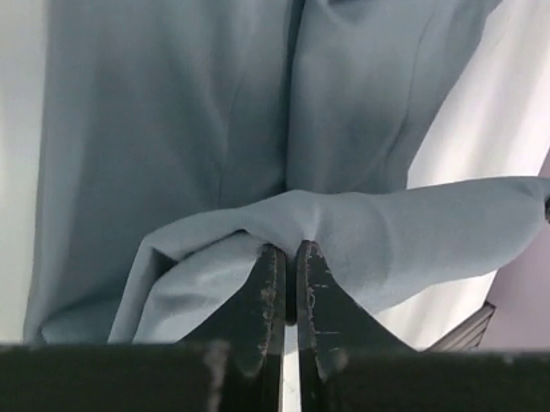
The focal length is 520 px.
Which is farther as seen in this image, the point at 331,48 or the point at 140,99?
the point at 331,48

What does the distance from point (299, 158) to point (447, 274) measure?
0.343ft

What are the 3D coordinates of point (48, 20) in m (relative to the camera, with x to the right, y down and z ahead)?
(-0.077, -0.063, 0.177)

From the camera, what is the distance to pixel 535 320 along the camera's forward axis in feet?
2.445

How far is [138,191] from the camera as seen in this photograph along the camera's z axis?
230 mm

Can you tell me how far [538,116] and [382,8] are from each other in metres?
0.356

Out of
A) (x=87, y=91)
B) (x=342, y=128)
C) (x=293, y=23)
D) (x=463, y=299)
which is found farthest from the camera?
(x=463, y=299)

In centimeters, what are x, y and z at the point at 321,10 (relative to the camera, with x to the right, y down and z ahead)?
(2.2, -9.5, 24.5)

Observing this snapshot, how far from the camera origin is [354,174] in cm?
32.4

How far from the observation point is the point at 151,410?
33mm

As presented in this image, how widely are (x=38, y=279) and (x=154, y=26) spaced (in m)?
0.114

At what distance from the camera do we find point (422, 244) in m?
0.205

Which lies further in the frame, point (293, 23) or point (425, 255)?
point (293, 23)

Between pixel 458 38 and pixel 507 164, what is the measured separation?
0.815 ft

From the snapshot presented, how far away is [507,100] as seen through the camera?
469mm

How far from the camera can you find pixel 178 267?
0.155 m

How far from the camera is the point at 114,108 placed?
20.5cm

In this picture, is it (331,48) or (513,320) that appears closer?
(331,48)

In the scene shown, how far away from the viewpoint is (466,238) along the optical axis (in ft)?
0.743

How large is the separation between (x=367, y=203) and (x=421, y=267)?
0.035 metres

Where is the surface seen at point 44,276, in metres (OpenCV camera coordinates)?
(-0.095, 0.029, 0.220)

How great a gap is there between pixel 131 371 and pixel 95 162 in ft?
0.621

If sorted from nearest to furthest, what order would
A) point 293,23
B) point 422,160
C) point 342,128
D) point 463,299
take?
1. point 293,23
2. point 342,128
3. point 422,160
4. point 463,299
